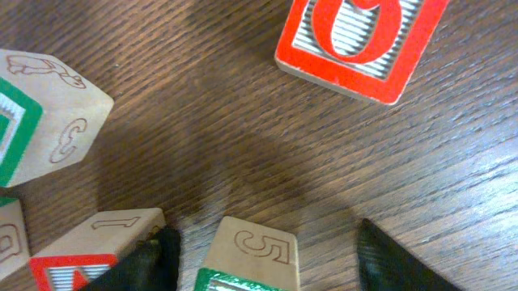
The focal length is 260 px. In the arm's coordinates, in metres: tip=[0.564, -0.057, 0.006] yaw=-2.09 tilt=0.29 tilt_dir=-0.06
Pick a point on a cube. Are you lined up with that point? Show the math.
Cube: at (14, 255)
Going straight down, the gripper lands at: (257, 238)
Gap right in the picture ≈ -0.106 m
Gap up in the picture ≈ -0.019 m
Picture right, in the arm's axes = (cos(yaw), sin(yaw)) = (cos(-2.09), sin(-2.09)) = (-0.496, -0.868)
Picture up, in the arm's axes = (-sin(yaw), cos(yaw)) = (0.868, -0.496)
Move = gap right × picture right + gap up × picture up = -0.106 × (-0.496, -0.868) + (-0.019) × (0.868, -0.496) = (0.036, 0.101) m
Target = tip + move = (0.564, -0.057) + (0.036, 0.101) = (0.600, 0.044) m
Length of the move = √(0.036² + 0.101²) = 0.107 m
Lined up (within 0.02 m)? 0.107 ≥ 0.02, so no
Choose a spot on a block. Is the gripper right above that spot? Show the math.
Block: at (54, 106)
Going straight down, the gripper lands at: (257, 238)
Gap right in the picture ≈ -0.058 m
Gap up in the picture ≈ 0.047 m
Picture right, in the arm's axes = (cos(yaw), sin(yaw)) = (cos(-2.09), sin(-2.09)) = (-0.496, -0.868)
Picture up, in the arm's axes = (-sin(yaw), cos(yaw)) = (0.868, -0.496)
Move = gap right × picture right + gap up × picture up = -0.058 × (-0.496, -0.868) + 0.047 × (0.868, -0.496) = (0.070, 0.027) m
Target = tip + move = (0.564, -0.057) + (0.070, 0.027) = (0.634, -0.030) m
Length of the move = √(0.070² + 0.027²) = 0.075 m
Lined up (within 0.02 m)? 0.075 ≥ 0.02, so no
